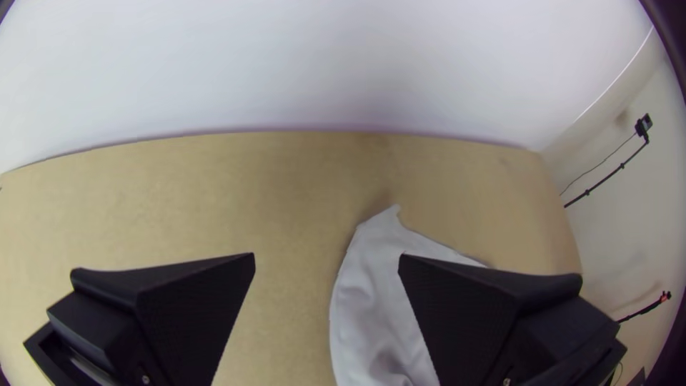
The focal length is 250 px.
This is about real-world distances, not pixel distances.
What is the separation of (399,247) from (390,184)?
77 mm

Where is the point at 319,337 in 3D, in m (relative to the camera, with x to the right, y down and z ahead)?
(-0.007, 0.119, 0.184)

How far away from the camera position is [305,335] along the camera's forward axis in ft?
0.596

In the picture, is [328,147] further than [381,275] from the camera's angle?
Yes

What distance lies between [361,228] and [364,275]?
0.049 metres

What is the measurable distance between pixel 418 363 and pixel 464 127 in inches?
14.76

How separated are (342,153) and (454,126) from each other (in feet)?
0.741

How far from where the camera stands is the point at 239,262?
8.8cm

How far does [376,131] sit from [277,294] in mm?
251

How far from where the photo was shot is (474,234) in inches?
11.41

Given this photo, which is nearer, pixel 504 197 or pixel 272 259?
pixel 272 259

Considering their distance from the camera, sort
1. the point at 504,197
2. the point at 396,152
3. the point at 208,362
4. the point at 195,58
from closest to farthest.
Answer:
the point at 208,362 < the point at 195,58 < the point at 396,152 < the point at 504,197

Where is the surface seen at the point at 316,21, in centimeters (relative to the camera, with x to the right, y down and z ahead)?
(-0.9, -14.5, 16.7)

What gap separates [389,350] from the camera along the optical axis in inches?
7.51

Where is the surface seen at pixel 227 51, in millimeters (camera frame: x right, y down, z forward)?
(-84, -122, 170)

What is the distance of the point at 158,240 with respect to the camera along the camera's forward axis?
6.98 inches

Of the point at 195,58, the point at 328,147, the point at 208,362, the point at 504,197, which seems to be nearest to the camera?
the point at 208,362

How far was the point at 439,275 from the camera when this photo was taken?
0.244ft

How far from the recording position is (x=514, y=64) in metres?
0.246

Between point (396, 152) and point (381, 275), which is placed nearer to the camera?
point (381, 275)

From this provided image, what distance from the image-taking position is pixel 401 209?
0.887 ft

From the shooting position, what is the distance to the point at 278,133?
0.267m

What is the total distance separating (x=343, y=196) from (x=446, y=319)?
0.634ft
